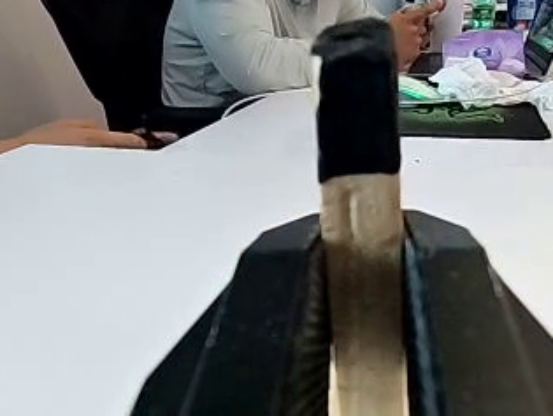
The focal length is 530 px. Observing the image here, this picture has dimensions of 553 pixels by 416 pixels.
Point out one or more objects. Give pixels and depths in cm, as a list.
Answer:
- thin wood strip (362, 346): 8.6 cm

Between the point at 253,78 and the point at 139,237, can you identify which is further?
the point at 253,78

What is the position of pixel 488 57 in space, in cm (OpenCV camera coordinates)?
(31.6, -22.6, 74.8)

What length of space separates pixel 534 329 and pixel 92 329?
226 mm

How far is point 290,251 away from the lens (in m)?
0.079

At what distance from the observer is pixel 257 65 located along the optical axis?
0.905 metres

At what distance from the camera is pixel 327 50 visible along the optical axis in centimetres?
7.7

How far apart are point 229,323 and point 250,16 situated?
933mm

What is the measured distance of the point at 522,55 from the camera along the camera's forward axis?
747mm

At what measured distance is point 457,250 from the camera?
73 mm

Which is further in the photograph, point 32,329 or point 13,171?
point 13,171

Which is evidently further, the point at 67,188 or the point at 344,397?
the point at 67,188

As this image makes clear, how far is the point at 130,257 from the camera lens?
0.314 meters

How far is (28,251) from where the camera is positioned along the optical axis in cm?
33.5

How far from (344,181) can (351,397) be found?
0.038 metres

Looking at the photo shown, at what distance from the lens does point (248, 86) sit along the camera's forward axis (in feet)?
3.056

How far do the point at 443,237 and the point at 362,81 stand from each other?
2.6cm

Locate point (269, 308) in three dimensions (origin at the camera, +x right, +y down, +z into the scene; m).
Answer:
(-0.001, 0.013, 0.068)
